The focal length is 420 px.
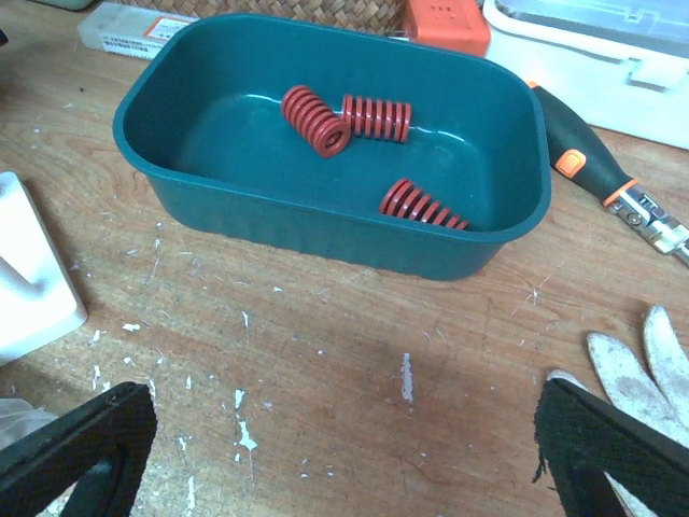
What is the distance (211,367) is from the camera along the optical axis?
223 mm

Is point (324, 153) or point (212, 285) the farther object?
point (324, 153)

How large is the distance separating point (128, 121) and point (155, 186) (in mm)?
40

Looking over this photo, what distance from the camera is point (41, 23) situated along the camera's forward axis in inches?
14.83

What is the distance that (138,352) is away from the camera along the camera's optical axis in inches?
8.80

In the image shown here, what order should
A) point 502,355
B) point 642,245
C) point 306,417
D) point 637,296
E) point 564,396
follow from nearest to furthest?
1. point 564,396
2. point 306,417
3. point 502,355
4. point 637,296
5. point 642,245

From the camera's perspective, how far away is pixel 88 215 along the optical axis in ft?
0.881

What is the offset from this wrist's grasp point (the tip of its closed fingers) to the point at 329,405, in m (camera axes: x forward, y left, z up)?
(0.123, 0.007, -0.045)

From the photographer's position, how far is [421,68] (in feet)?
0.983

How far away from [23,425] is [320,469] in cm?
14.2

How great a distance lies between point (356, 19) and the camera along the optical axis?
1.138 ft

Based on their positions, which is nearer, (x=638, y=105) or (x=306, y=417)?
(x=306, y=417)

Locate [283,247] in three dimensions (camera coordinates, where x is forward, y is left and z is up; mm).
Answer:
(262, 36, 6)

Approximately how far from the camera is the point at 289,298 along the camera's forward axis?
0.250 meters

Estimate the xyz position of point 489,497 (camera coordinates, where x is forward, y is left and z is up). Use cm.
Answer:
(20.1, -7.2, -11.7)

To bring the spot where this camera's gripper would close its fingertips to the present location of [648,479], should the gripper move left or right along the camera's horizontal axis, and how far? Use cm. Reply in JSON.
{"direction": "right", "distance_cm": 4.4}

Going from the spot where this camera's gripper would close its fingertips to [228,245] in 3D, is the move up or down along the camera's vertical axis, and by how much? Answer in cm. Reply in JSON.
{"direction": "up", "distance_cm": 4.0}

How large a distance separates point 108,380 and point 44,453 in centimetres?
17.1

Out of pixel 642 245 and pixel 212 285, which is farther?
pixel 642 245

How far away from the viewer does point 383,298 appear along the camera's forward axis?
0.837 feet

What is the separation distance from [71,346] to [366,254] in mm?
169

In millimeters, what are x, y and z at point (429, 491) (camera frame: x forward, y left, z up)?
(200, -42, -113)

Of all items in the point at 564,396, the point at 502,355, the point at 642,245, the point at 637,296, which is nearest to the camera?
the point at 564,396

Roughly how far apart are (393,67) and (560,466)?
0.928ft

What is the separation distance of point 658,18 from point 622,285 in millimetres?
187

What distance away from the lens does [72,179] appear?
0.283 metres

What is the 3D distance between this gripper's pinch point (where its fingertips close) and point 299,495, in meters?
0.128
